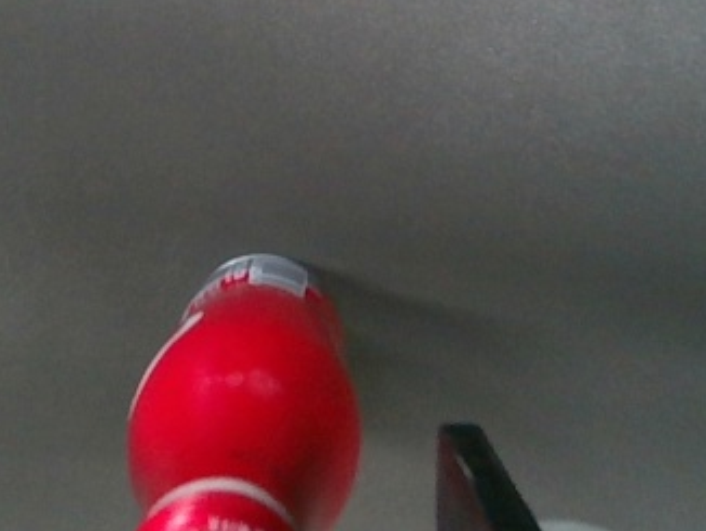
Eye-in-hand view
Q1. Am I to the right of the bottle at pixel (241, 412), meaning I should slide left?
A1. No.

